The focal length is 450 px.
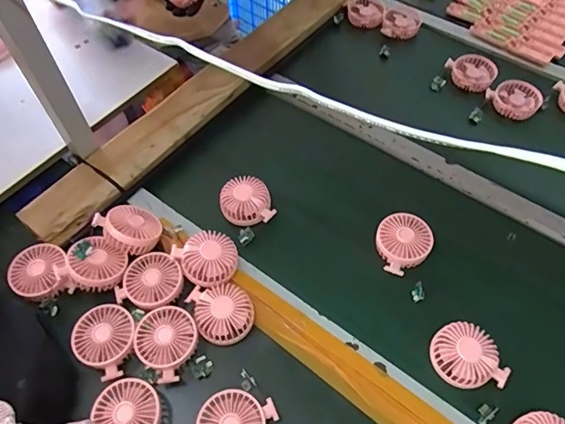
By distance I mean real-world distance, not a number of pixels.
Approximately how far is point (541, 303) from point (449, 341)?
0.256 metres

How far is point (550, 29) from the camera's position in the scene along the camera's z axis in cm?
113.1

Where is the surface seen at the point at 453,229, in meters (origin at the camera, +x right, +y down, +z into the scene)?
(0.317, 0.033, 0.835)

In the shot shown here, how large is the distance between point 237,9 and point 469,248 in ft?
6.715

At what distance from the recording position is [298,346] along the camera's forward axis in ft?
2.232

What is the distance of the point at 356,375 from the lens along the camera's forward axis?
0.653 metres

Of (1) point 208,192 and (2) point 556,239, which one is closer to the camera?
(2) point 556,239

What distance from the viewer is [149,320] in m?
0.678

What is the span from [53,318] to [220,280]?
26.2cm

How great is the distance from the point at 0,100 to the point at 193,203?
49.3 centimetres

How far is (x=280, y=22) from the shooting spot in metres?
1.074

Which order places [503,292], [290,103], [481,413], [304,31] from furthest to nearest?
1. [304,31]
2. [290,103]
3. [503,292]
4. [481,413]

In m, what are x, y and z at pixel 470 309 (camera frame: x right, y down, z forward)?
(0.338, 0.175, 0.809)

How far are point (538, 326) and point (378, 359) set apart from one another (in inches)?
12.85

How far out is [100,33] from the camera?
103.8 centimetres

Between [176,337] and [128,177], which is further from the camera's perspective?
[128,177]

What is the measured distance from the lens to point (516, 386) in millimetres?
778

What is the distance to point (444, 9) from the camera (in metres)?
1.201

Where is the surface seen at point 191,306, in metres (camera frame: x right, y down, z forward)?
(-0.144, 0.151, 0.716)

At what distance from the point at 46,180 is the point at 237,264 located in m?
0.396

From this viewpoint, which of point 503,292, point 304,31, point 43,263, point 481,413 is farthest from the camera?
point 304,31

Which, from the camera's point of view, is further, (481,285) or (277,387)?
(481,285)

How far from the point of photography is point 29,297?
2.295 ft
